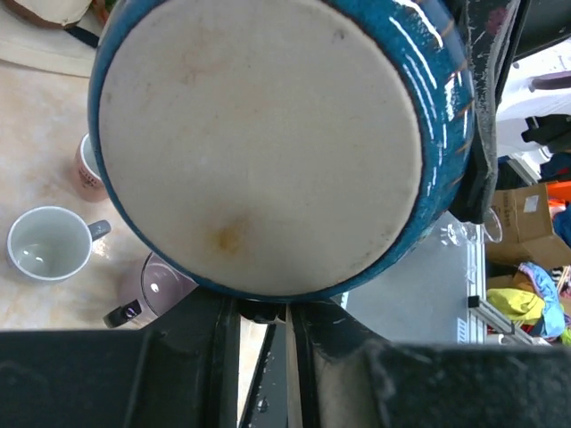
Prompt: Report the depth value at pixel (119, 192).
A) 2 in
B) 4 in
Response: B

Prompt: quick q: pixel (201, 271) under 8 in from the cam?
A) No
B) Yes
Response: B

Prompt: Would you say pixel (82, 251) lies more than 10 in from where the camera is?
A) No
B) Yes
Response: B

Prompt: Do you think pixel (161, 391) or pixel (161, 95) is closer to the camera?
A) pixel (161, 391)
B) pixel (161, 95)
Response: A

Prompt: I need to know: is pixel (208, 170) over 7 in from the camera?
A) No
B) Yes
Response: A

Prompt: How far away does pixel (343, 318) sit from the point where this was shot?
A) 8 in
B) 2 in
C) 5 in
D) 3 in
Response: D

Prompt: I'm wondering how far pixel (119, 192) is from pixel (161, 391). Measure in inches.
Response: 2 in

